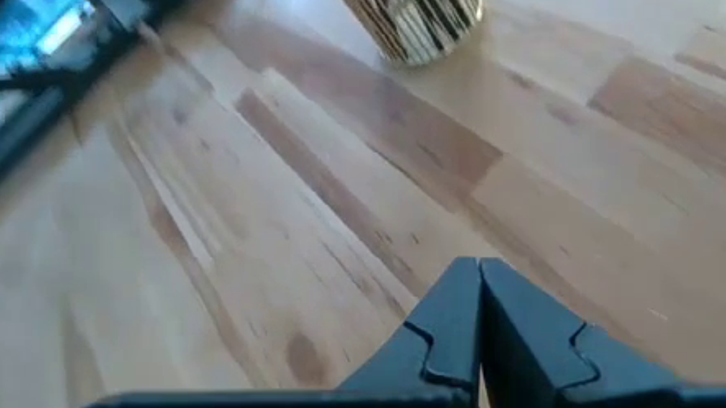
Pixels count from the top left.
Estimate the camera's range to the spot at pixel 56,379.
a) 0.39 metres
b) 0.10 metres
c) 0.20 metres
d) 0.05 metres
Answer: a
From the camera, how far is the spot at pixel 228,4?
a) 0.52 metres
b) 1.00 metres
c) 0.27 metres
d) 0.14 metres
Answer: a
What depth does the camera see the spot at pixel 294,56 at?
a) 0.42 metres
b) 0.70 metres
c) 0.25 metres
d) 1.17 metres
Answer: a
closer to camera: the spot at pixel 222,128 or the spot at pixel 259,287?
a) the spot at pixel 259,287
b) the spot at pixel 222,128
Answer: a
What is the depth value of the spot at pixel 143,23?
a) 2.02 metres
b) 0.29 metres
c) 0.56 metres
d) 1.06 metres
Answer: c
